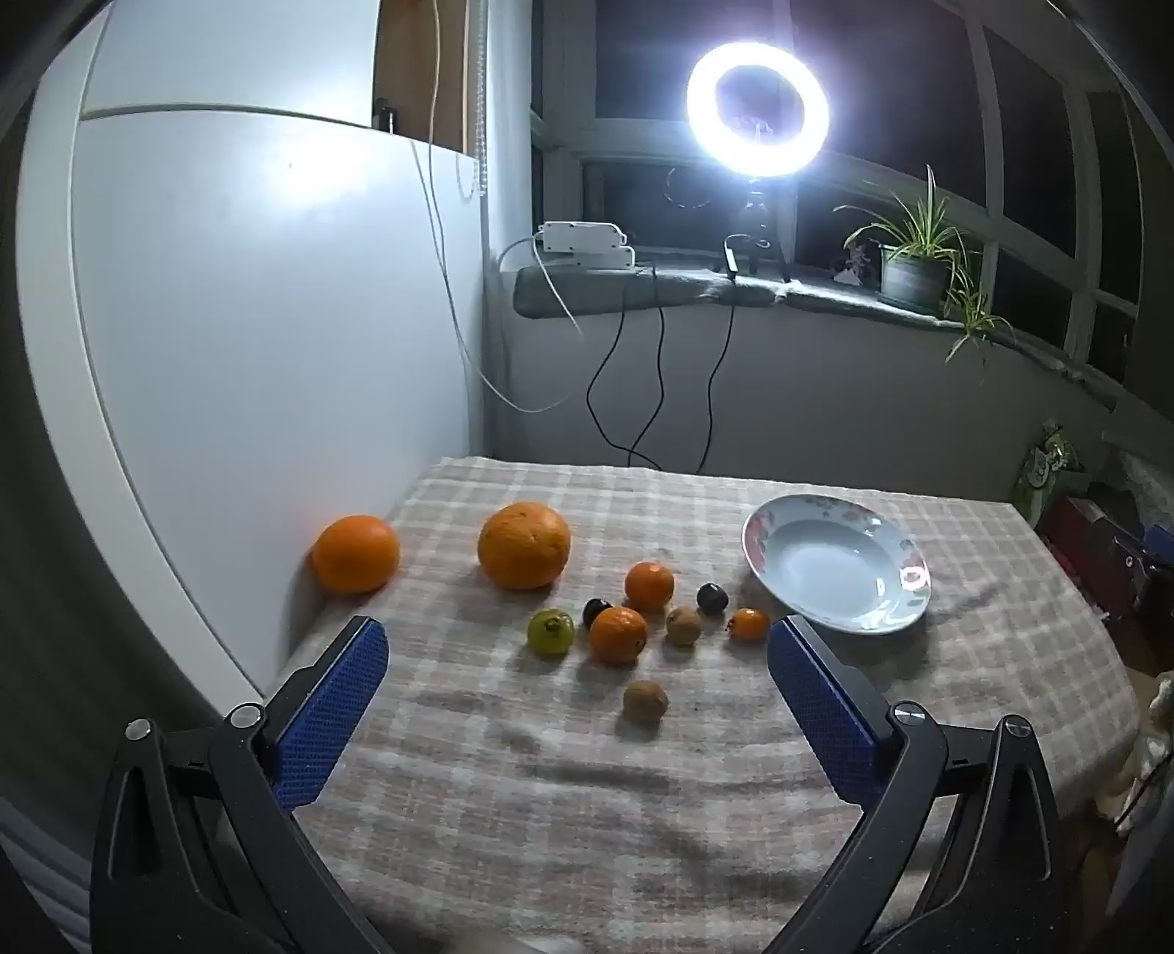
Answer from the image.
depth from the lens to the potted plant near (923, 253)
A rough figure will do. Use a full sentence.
The distance from the camera to the potted plant near (923, 253) is 22 in.
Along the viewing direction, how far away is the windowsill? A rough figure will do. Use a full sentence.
The camera's distance to the windowsill comes out to 26 in.
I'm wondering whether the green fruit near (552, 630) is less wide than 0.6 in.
nope
